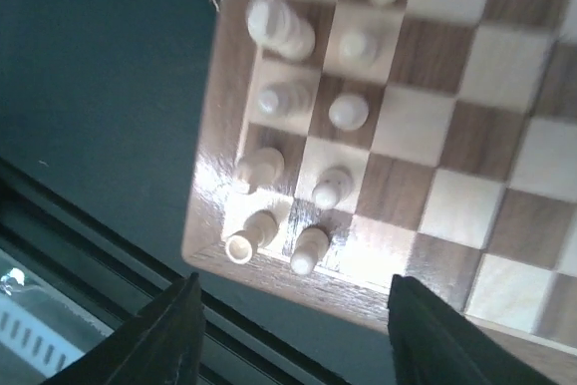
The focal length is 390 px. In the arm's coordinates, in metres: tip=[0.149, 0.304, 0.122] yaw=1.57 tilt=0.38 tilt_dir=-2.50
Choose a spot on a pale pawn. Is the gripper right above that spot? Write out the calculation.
Pale pawn: pixel (275, 27)
Going straight down, the gripper lands at: (340, 204)
Gap right in the picture ≈ -0.016 m
Gap up in the picture ≈ 0.073 m
Picture right, in the arm's axes = (cos(yaw), sin(yaw)) = (cos(1.57), sin(1.57)) = (0.001, 1.000)
Picture up, in the arm's axes = (-sin(yaw), cos(yaw)) = (-1.000, 0.001)
Move = gap right × picture right + gap up × picture up = -0.016 × (0.001, 1.000) + 0.073 × (-1.000, 0.001) = (-0.073, -0.016) m
New position = tip + move = (0.149, 0.304) + (-0.073, -0.016) = (0.076, 0.288) m
Distance to move = √((-0.073)² + (-0.016)²) = 0.075 m
Lined up (within 0.02 m)? 0.075 ≥ 0.02, so no
